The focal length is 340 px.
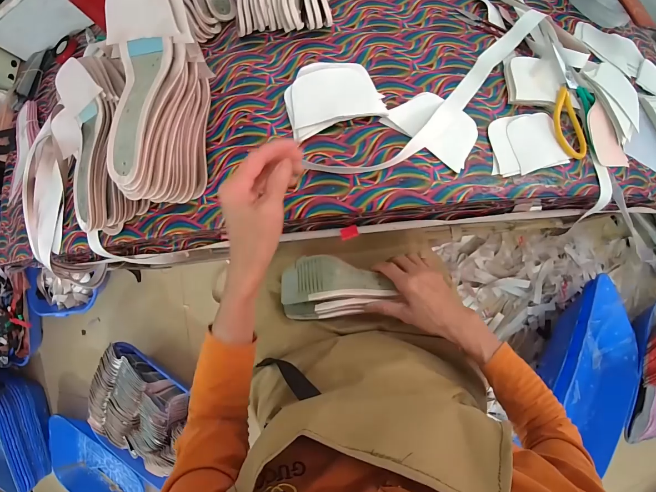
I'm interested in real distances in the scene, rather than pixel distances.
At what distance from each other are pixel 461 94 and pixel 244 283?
36.9 cm

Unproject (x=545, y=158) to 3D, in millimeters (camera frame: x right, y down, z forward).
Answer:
(298, -123, 388)

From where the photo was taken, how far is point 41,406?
117.3 cm

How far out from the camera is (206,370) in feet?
1.132

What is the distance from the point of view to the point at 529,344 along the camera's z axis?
0.999 meters

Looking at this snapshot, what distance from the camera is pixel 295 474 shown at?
219 millimetres

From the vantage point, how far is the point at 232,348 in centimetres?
33.5

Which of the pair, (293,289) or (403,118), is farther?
(293,289)

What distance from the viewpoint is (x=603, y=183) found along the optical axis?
380mm

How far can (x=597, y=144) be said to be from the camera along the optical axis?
374 mm

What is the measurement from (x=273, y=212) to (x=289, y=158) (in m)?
0.067

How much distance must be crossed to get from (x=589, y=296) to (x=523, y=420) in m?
0.712

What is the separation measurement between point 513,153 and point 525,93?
3.83 inches

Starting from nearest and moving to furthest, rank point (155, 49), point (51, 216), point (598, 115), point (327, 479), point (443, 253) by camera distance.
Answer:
point (327, 479) < point (155, 49) < point (598, 115) < point (51, 216) < point (443, 253)

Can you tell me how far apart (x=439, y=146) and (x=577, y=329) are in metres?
0.741

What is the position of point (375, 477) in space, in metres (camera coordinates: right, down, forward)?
(0.034, 0.159, 0.196)

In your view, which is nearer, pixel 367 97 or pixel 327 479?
pixel 327 479

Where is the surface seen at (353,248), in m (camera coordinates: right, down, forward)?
(0.041, 0.004, 0.541)

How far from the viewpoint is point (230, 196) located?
0.307 m

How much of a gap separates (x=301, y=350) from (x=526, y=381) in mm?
326

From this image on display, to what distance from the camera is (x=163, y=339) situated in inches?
47.94

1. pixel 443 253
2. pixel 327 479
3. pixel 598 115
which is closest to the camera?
pixel 327 479

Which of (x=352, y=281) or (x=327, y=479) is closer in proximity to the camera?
(x=327, y=479)
